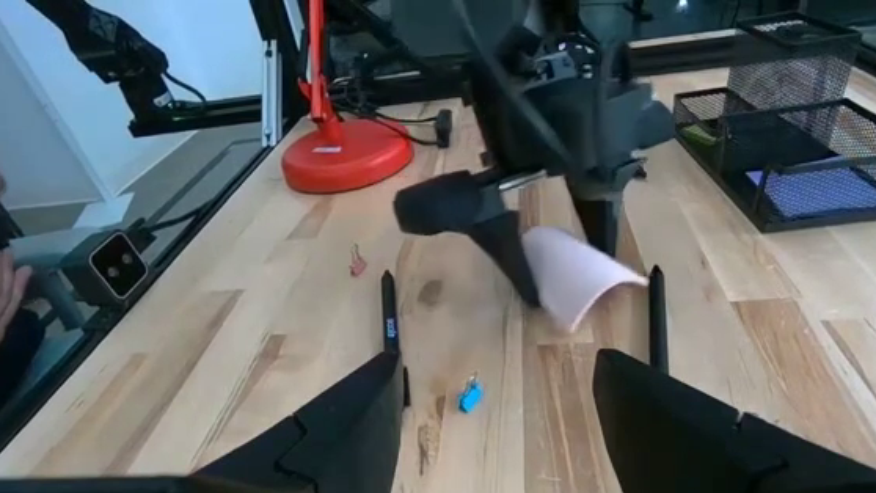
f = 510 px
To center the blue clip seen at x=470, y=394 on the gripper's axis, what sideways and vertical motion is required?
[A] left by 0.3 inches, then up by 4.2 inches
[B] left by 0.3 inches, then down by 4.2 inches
[B] left by 0.3 inches, then down by 4.2 inches
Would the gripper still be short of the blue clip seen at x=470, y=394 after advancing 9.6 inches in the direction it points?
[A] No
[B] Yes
[A] No
